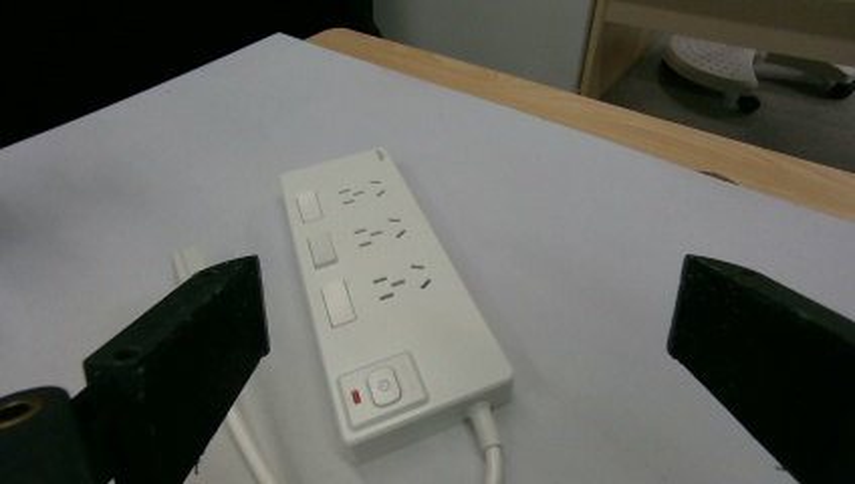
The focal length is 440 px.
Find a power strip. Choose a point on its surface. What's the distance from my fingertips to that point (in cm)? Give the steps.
Where the fingertips would meet: pixel (461, 267), depth ≈ 11.2 cm
Power strip: pixel (390, 293), depth ≈ 24.6 cm
Ahead = object depth - fingertip depth = 24.6 - 11.2 = 13.4 cm
Right of the fingertips ≈ -2.9 cm
Down from the fingertips ≈ 2.3 cm
Distance = sqrt(ahead^2 + right^2 + down^2) = sqrt(13.4^2 + (-2.9)^2 + 2.3^2) = 13.9 cm
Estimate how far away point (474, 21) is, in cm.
149.5
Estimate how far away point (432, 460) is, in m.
0.206
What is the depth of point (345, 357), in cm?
22.0
